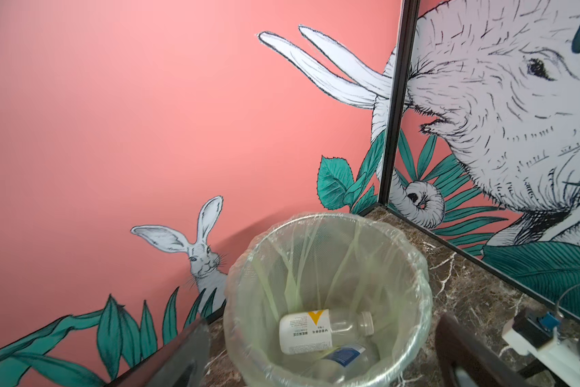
The displacement from the fingertips to the bottle at x=317, y=330 in the end-effector frame is 0.3 cm to the left, 30.7 cm down and 21.4 cm forward.
